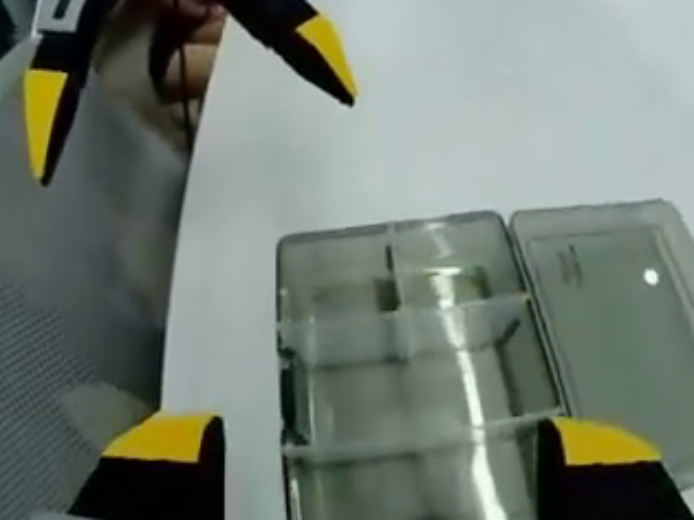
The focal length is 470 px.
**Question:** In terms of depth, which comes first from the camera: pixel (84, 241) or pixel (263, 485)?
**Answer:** Pixel (263, 485)

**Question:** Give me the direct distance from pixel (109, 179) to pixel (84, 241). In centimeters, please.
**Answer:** 4.8 centimeters

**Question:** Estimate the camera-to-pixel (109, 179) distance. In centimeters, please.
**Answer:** 28.1 centimeters

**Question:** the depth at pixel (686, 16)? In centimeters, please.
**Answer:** 41.8 centimeters

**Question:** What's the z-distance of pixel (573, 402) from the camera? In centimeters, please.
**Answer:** 18.8 centimeters

